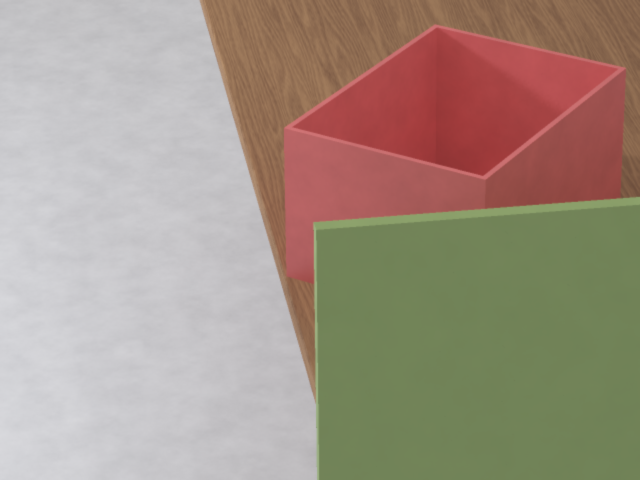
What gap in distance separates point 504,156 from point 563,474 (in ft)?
2.05

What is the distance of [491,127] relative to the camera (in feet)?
12.73

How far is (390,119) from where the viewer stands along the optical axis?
12.481 feet

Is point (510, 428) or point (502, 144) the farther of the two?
point (502, 144)

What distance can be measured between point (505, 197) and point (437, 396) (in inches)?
11.94

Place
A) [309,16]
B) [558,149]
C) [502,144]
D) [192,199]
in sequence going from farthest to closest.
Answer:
1. [192,199]
2. [309,16]
3. [502,144]
4. [558,149]

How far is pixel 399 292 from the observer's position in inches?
128.52

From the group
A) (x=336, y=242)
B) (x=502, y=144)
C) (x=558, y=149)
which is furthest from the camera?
(x=502, y=144)

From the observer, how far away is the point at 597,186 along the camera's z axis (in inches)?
147.23

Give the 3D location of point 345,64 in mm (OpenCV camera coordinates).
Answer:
(40, -276, 4290)

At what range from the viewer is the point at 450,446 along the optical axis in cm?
337.6

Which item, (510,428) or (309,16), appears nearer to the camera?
(510,428)

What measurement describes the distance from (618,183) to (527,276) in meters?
0.56

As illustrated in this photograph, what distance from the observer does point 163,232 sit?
17.454ft

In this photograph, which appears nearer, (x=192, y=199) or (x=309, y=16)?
(x=309, y=16)

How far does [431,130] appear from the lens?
3921 mm

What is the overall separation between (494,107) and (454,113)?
0.07 metres

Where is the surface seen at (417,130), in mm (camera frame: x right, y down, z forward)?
(139, -156, 3883)

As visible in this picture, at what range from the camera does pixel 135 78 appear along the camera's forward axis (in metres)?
5.97

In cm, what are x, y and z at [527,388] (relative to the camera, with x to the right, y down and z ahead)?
(25.5, 18.2, 335.4)

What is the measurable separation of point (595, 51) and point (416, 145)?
1.809 feet

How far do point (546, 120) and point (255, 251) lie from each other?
1.50 meters

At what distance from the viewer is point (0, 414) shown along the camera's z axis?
4719mm
